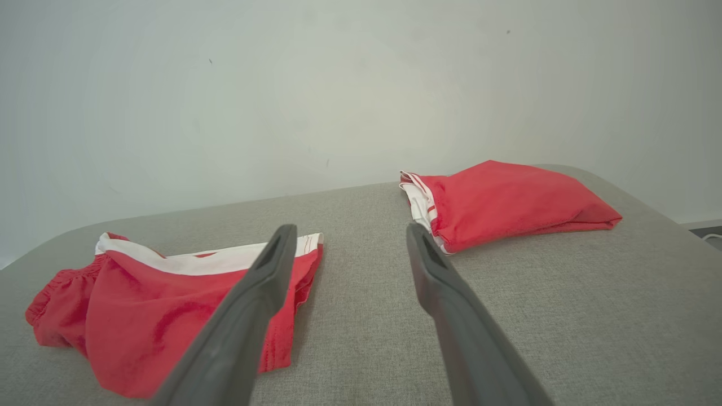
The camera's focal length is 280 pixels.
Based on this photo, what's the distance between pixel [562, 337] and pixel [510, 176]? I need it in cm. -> roughly 18 cm
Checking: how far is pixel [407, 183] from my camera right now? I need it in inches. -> Around 15 in.
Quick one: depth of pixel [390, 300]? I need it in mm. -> That's 234 mm.
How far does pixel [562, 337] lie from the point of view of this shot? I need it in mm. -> 181 mm, roughly.
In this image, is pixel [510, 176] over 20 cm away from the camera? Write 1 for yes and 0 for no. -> 1
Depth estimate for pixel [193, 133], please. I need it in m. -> 0.57 m from the camera.
